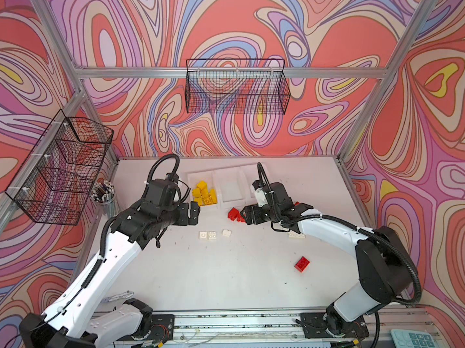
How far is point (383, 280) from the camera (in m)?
0.446
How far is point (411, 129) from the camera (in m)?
0.832
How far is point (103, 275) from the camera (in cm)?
42.8
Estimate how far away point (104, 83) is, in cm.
97.6
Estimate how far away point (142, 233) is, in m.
0.489
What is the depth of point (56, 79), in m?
0.844
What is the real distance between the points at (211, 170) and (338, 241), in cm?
66.3
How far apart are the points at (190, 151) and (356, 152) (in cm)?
83.3
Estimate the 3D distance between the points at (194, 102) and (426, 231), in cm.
98.7
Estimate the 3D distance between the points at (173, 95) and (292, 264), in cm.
83.9
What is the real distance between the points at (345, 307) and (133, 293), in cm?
65.2
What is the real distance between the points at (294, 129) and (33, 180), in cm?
106.0
